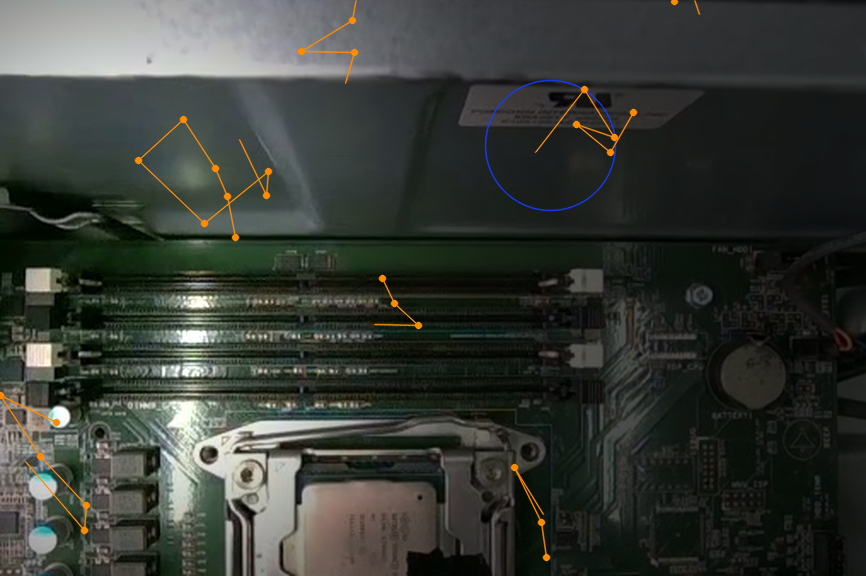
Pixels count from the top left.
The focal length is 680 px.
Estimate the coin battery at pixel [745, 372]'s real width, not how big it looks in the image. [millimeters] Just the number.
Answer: 23
